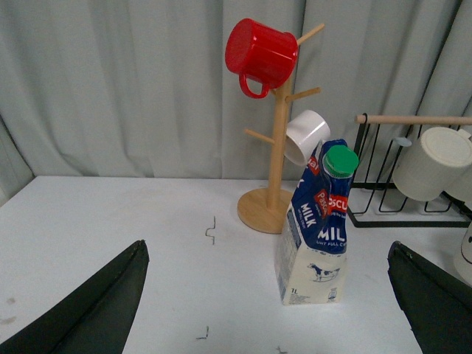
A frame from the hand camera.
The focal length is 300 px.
### Which side of the small white mug seen at (438, 158) do I put my fingers on to slide it farther from the gripper, right or left, in the camera view?
left

### If the photo were rotated 180 degrees, would the cup seen at (261, 53) be to the right or left of the small white mug seen at (438, 158)?
right

